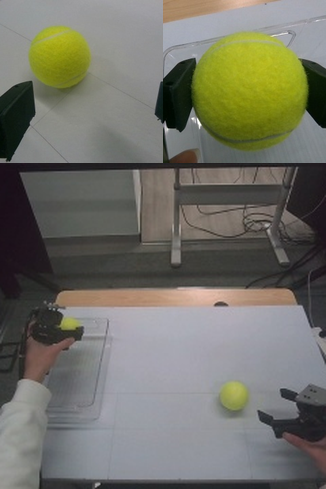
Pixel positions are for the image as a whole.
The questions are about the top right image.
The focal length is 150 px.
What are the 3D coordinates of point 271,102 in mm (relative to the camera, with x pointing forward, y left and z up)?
(73, -13, -10)

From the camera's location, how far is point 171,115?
3.01 inches

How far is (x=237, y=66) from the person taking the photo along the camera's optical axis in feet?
0.243

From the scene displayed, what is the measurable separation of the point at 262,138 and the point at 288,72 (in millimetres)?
37

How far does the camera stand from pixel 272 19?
9.22 inches

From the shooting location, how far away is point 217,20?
234 mm

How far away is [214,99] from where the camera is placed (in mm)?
76

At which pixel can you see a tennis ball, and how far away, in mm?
(248,90), 72 mm

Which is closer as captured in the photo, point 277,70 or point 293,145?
point 277,70

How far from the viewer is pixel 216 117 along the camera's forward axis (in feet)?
0.252

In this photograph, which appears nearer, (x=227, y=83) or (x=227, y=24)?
(x=227, y=83)

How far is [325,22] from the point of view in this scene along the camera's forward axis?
140 millimetres

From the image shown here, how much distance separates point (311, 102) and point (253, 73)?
0.153 feet

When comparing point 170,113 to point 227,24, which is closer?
point 170,113

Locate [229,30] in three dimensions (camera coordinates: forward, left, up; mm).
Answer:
(226, 23, 79)

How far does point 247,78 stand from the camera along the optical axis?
0.072 metres

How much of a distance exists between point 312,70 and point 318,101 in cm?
1.9

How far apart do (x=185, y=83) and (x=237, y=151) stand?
0.354 ft
